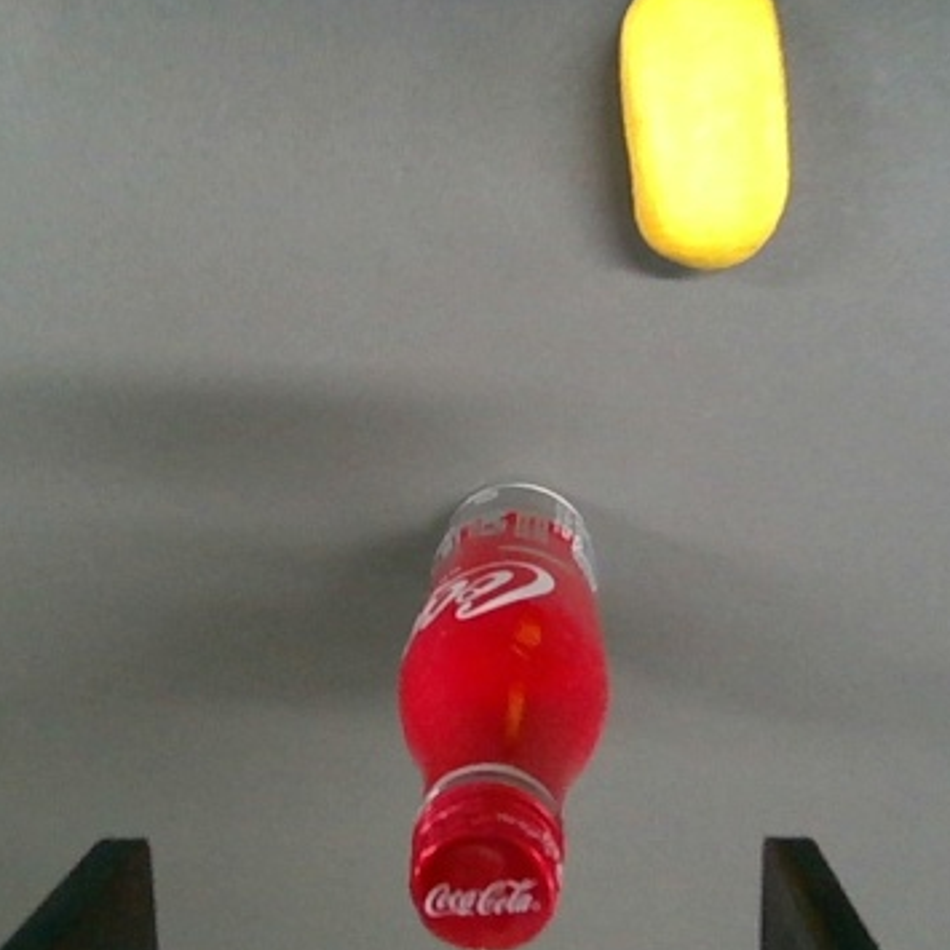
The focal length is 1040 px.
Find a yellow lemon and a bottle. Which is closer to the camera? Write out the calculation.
Yellow lemon: pixel (705, 103), depth ~ 26.6 cm
Bottle: pixel (504, 697), depth ~ 21.5 cm
Comparison: 21.5 < 26.6
Answer: bottle
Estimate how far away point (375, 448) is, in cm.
34.3
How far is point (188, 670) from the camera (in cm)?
36.6
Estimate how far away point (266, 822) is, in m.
0.383
